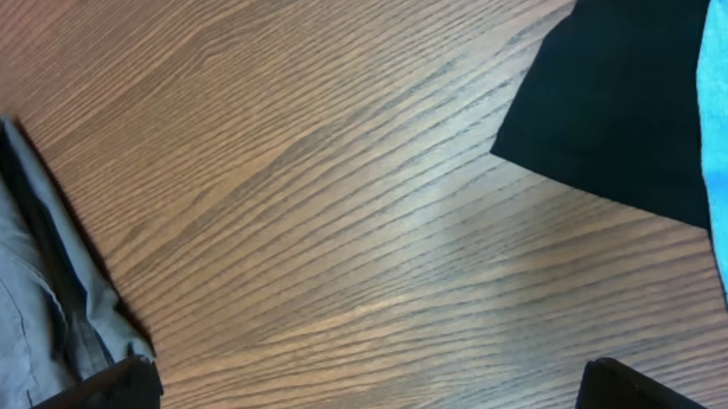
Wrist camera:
Identify whether the grey cloth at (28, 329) is left or right of the gripper in the image.
Answer:
For the grey cloth, it's left.
how far is the grey cloth in front of gripper along the direction its pointing
Answer:
Close to 25.6 cm.
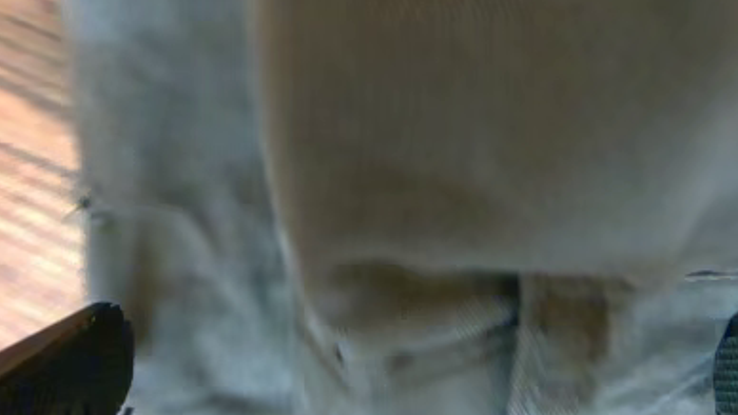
Identify whether the grey cloth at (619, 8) is left or right of the gripper in the image.
Answer:
For the grey cloth, it's right.
how far is the grey cloth in front of gripper along the direction its pointing
Answer:
Close to 1.8 cm.
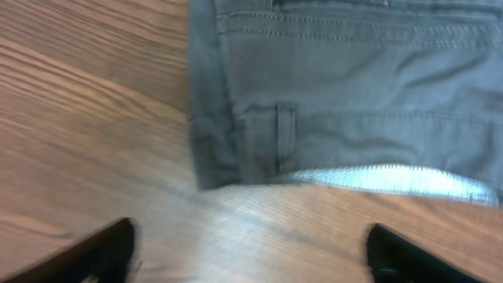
Identify whether the grey cloth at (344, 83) is left or right of the gripper in the image.
Answer:
For the grey cloth, it's right.
how far is the grey cloth in front of gripper along the direction its pointing
Answer:
Close to 12.2 cm.
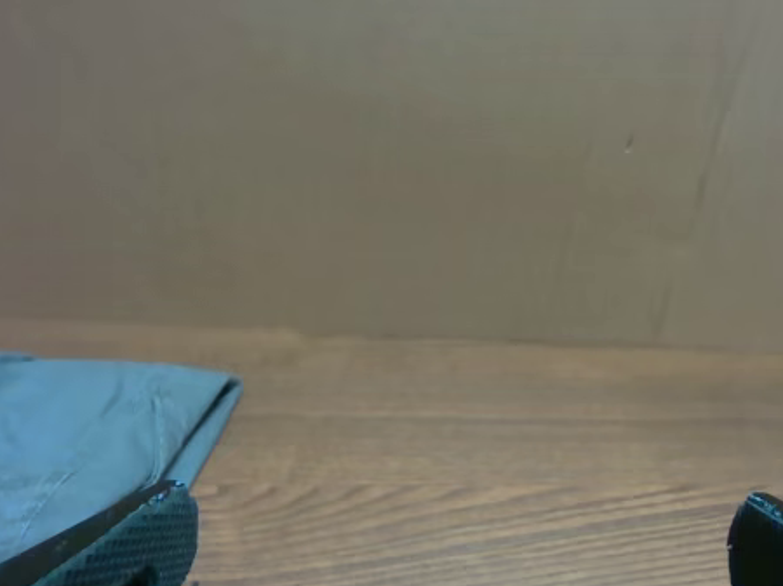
Identify whether the grey cloth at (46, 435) is left or right of the gripper in the image.
Answer:
For the grey cloth, it's left.
how far is the grey cloth in front of gripper along the direction its pointing
Answer:
Close to 22.1 cm.
